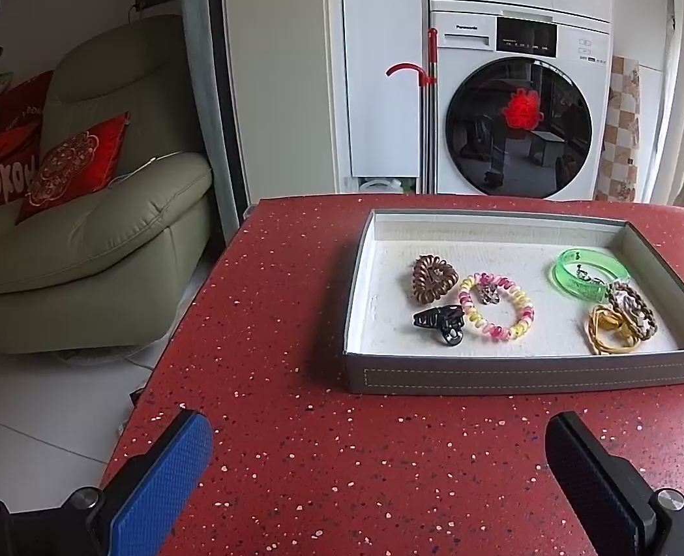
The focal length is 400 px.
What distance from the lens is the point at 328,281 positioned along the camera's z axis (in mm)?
375

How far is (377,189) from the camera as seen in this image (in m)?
1.377

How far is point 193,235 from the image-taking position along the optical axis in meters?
1.053

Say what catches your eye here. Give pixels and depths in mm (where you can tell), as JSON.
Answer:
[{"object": "brown spiral hair tie", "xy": [433, 278]}, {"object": "pale sofa", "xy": [81, 230], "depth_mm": 814}, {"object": "green bangle", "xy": [572, 278]}, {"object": "braided band", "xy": [645, 318]}, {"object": "red speckled table", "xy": [375, 503], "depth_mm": 191}, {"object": "yellow heart-shaped band", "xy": [601, 337]}]

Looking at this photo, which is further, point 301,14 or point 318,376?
point 301,14

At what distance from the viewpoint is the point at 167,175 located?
917mm

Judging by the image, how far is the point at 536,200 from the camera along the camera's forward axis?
50.5 centimetres

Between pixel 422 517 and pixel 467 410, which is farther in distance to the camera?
pixel 467 410

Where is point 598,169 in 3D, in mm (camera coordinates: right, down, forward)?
(908, -403, 1198)

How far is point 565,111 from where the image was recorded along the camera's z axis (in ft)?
3.528

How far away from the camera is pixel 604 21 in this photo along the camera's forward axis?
877 mm

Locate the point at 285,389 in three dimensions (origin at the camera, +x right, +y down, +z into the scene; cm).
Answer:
(-3.9, 7.6, 26.8)

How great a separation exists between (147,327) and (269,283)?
2.389 ft

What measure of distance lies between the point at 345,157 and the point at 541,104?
25.75 inches

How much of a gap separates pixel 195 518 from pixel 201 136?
1.199 m

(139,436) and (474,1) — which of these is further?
(474,1)

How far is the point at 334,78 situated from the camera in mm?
935

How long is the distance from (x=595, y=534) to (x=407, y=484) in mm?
149
